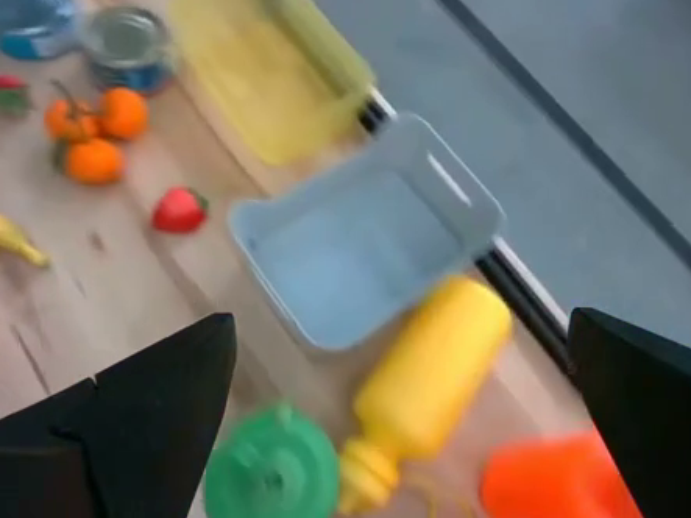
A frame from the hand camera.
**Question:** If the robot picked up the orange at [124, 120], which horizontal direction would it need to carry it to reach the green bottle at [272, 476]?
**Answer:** right

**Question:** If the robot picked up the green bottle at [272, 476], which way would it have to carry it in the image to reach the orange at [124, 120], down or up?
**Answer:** up

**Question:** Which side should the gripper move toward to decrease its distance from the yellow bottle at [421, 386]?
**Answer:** right

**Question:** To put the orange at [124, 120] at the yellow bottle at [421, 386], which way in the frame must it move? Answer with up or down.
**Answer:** down

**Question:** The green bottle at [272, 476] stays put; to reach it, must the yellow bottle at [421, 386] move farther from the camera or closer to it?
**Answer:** closer

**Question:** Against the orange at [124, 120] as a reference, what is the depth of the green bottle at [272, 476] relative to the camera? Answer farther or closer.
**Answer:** closer

